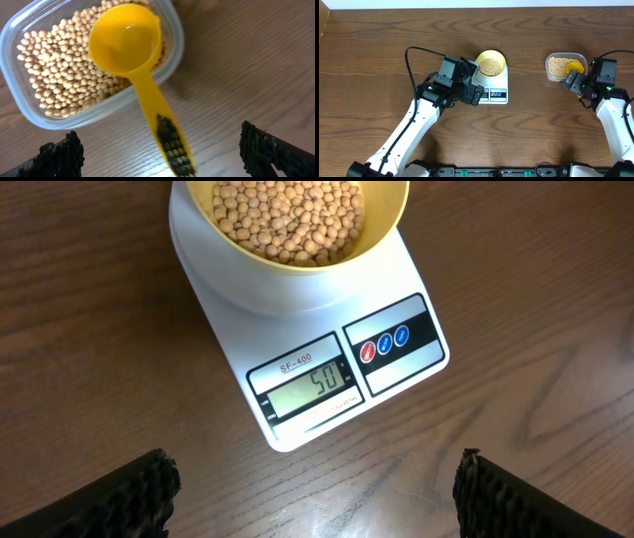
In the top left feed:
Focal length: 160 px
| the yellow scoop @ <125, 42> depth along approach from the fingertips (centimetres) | 9.5 |
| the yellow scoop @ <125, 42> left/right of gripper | left |
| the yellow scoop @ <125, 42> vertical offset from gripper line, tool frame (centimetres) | 4.6 up |
